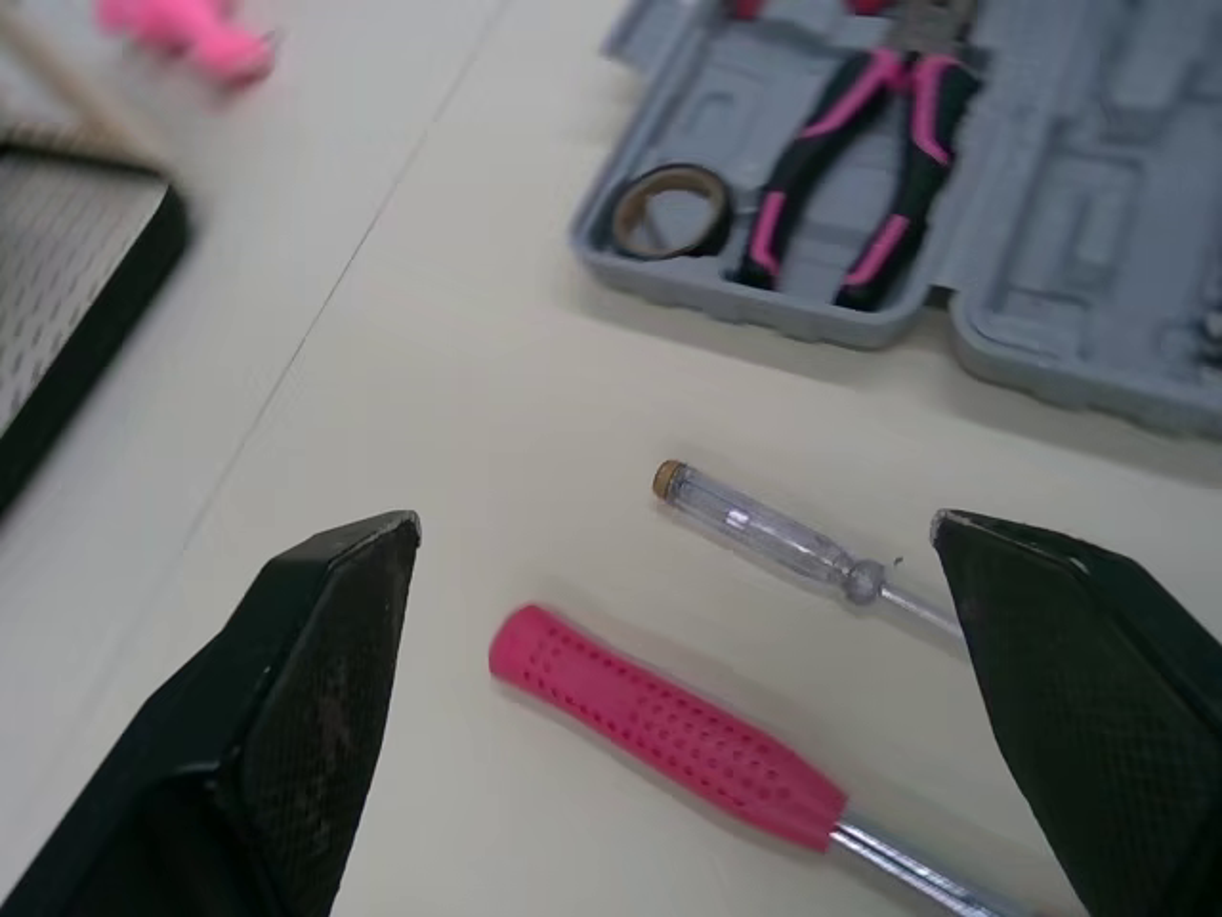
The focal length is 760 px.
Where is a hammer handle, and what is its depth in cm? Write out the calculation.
Position in the image: (669, 730)
Edges: (499, 628), (835, 825)
Apparent size = √((835 − 499)² + (825 − 628)²) = 389 px
Physical size ≈ 10.1 cm
Depth = focal length × physical size / apparent size = 760 × 10.1 / 389 = 19.7 cm
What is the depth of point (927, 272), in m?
0.21
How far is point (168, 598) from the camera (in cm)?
27.4
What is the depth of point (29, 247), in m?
0.34
